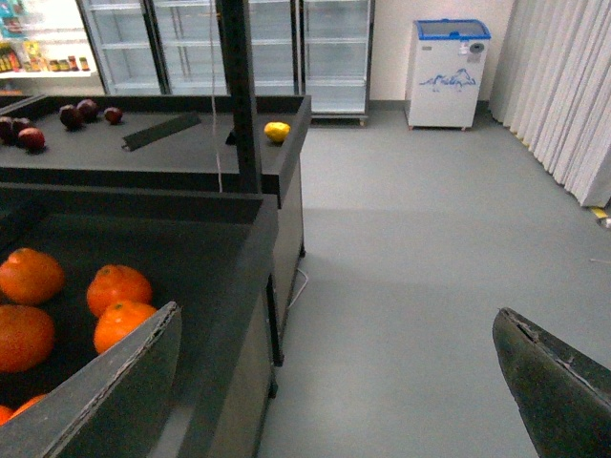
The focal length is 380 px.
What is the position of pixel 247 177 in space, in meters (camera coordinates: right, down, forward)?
(-0.132, -0.126, 0.863)

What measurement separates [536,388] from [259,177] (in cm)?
81.4

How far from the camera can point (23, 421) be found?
0.202 feet

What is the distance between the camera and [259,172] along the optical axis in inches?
33.98

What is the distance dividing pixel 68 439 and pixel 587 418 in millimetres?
91

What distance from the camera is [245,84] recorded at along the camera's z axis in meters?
0.755

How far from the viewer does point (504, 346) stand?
0.311 ft

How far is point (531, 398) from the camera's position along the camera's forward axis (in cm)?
8.5

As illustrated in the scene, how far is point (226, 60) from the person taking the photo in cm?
73.9

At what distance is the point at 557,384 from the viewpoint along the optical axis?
3.03 inches

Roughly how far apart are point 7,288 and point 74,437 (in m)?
0.729

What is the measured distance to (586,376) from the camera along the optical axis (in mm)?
72

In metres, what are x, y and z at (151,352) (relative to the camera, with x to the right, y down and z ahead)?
(-0.033, 0.025, 0.081)

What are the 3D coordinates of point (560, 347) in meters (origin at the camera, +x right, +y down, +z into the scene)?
(0.054, 0.024, 0.080)

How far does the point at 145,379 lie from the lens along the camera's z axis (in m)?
0.080
